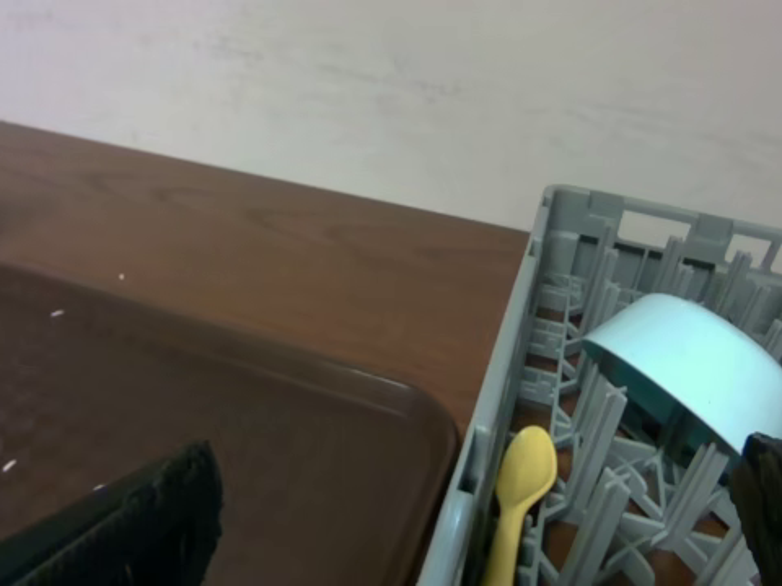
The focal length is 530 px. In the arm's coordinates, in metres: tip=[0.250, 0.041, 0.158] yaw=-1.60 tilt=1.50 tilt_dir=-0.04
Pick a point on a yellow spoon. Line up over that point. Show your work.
Yellow spoon: at (528, 463)
Spot straight below the gripper: below the picture
Offset right in the picture ~ 0.048 m
Offset up in the picture ~ 0.138 m
Picture right, in the arm's axes = (cos(yaw), sin(yaw)) = (cos(-1.60), sin(-1.60)) = (-0.029, -1.000)
Picture up, in the arm's axes = (-sin(yaw), cos(yaw)) = (1.000, -0.029)
Move = offset right * picture right + offset up * picture up = 0.048 * (-0.029, -1.000) + 0.138 * (1.000, -0.029) = (0.137, -0.052) m
Goal = tip + move = (0.250, 0.041) + (0.137, -0.052) = (0.387, -0.011) m
Length of the move = sqrt(0.137**2 + (-0.052)**2) = 0.147 m
Lined up before the move (within 0.02 m)? 0.147 >= 0.02, so no
